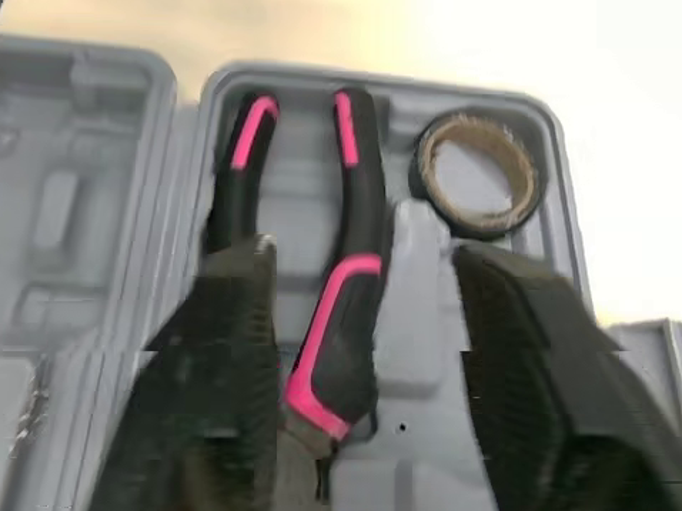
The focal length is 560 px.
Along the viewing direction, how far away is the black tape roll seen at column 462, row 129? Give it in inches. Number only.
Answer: 7.4
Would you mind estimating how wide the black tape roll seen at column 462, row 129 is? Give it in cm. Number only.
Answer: 4.3
